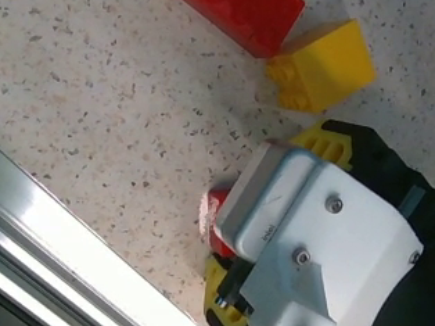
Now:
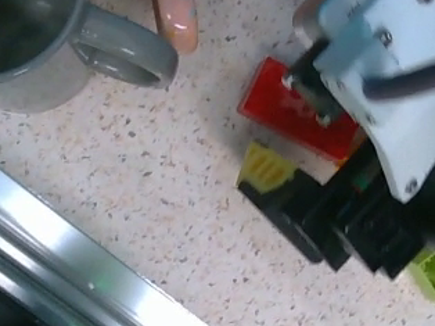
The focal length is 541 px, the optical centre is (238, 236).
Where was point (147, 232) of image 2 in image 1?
[30, 112]
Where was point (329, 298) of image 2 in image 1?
hidden
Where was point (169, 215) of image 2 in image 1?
[60, 95]
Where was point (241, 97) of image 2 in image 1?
out of view
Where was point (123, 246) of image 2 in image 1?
out of view
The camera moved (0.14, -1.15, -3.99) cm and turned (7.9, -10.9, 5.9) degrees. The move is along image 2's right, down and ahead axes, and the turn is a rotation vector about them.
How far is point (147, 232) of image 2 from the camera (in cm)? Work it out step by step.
Same point in image 1: (30, 112)
Lens distortion: small
Corrected for the turn = (30, 112) rotated by (-7.9, 10.9, -5.9) degrees = (137, 208)
Shift in y = 208 - 232 = -24 px
Pixels from centre = 208 - 236 = -28 px
Depth = (focal length · move down - pixels from centre · move ahead) / shift = (541 · (-1.15) - (-28) · (-3.99)) / (-24) = (-622.15 - 111.72) / (-24) = -733.87 / (-24) = 30.6 cm
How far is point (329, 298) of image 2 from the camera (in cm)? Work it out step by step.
Same point in image 1: hidden, so can't triangulate
Estimated depth ≈ 33.2 cm
